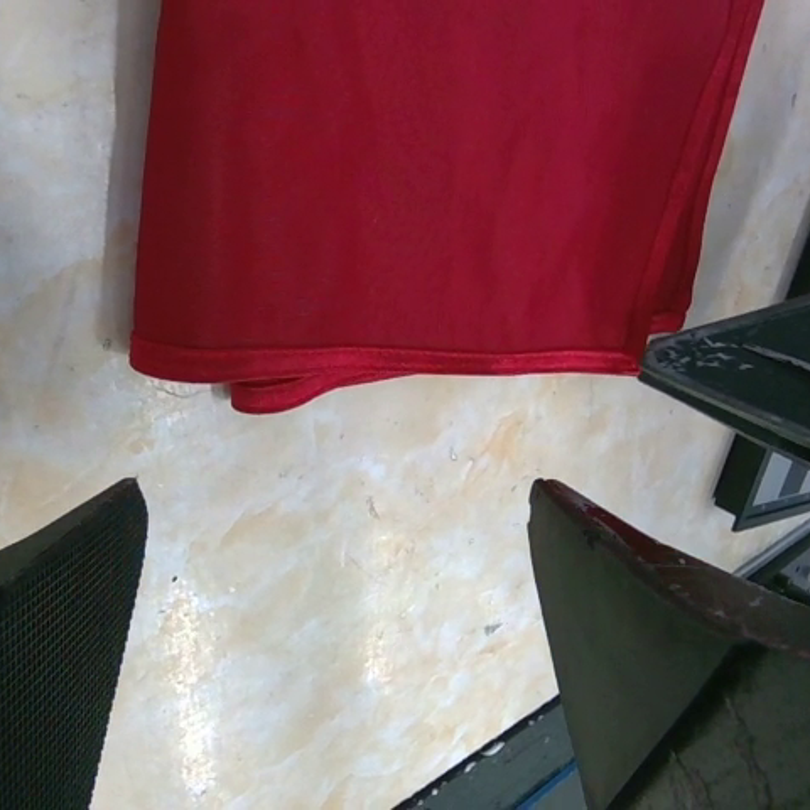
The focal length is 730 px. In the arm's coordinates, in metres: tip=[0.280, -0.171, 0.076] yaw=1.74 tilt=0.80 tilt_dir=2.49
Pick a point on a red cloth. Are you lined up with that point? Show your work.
Red cloth: pixel (432, 164)
Spot straight below the gripper: (195, 410)
Error right in the picture ≈ 0.079 m
Error up in the picture ≈ 0.062 m
Picture right, in the arm's axes = (cos(yaw), sin(yaw)) = (cos(1.74), sin(1.74)) = (-0.168, 0.986)
Picture up, in the arm's axes = (-sin(yaw), cos(yaw)) = (-0.986, -0.168)
Move = error right × picture right + error up × picture up = 0.079 × (-0.168, 0.986) + 0.062 × (-0.986, -0.168) = (-0.074, 0.067) m
Goal = tip + move = (0.280, -0.171) + (-0.074, 0.067) = (0.206, -0.104) m
Length of the move = √((-0.074)² + 0.067²) = 0.100 m
Lined up (within 0.02 m)? 0.100 ≥ 0.02, so no
